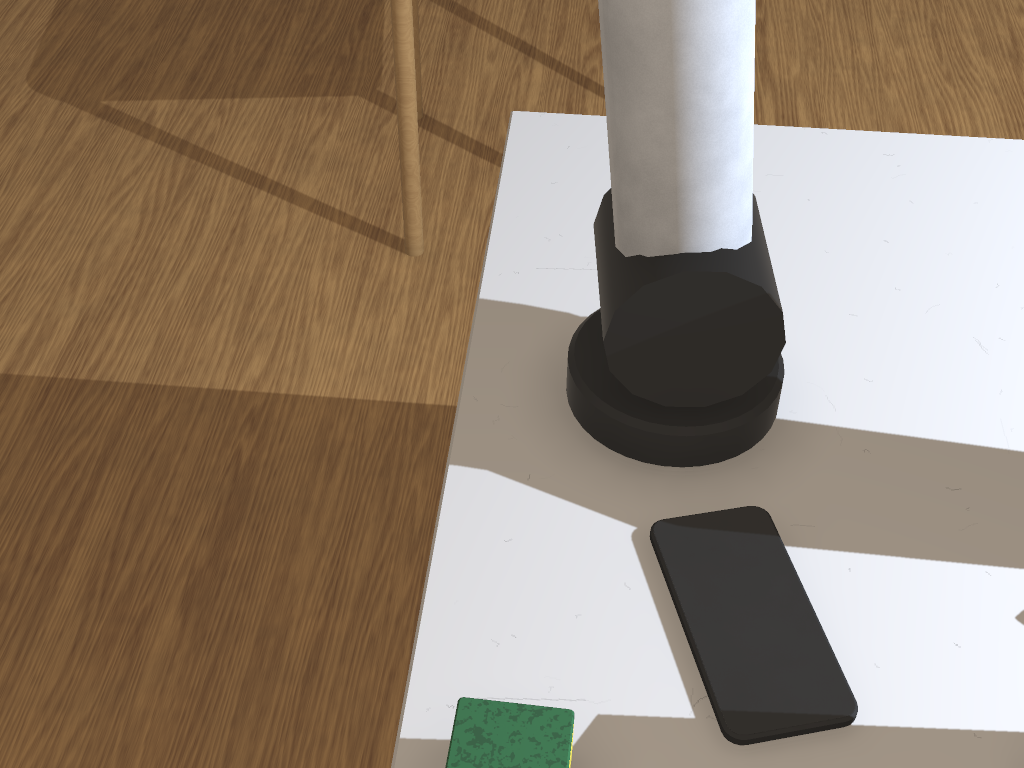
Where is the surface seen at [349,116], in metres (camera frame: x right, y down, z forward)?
(-0.277, -0.456, 2.313)

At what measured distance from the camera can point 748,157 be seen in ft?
2.425

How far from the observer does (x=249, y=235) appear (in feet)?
6.769

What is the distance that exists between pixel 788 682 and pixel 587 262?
381 mm

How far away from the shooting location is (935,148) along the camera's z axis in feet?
3.620

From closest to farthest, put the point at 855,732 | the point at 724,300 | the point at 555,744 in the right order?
the point at 555,744, the point at 855,732, the point at 724,300

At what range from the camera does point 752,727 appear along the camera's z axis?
69.2 centimetres

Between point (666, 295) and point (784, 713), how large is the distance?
0.764 ft

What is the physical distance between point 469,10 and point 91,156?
791mm

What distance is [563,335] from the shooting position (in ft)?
3.049

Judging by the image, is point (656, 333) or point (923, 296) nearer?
point (656, 333)

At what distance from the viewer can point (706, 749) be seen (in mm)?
692

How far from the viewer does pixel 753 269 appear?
0.761m

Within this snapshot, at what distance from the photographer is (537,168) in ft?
3.538

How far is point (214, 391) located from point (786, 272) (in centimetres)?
102.2

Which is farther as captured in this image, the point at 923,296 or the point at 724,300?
the point at 923,296

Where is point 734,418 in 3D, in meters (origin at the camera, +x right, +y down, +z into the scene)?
(0.135, 0.021, 0.820)
